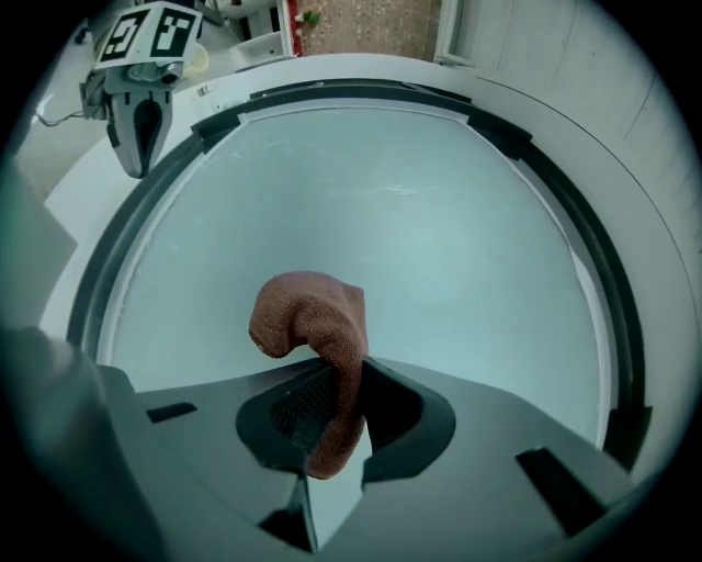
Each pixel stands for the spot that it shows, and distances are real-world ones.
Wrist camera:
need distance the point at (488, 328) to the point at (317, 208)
roughly 32.7 centimeters
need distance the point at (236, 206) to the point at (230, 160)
roughly 30.3 centimeters
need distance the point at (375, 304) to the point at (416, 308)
roughly 5.2 centimeters
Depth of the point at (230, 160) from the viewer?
roughly 39.9 centimeters
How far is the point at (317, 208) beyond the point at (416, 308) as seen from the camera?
roughly 7.6 centimeters
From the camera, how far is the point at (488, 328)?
roughly 18.3 centimeters
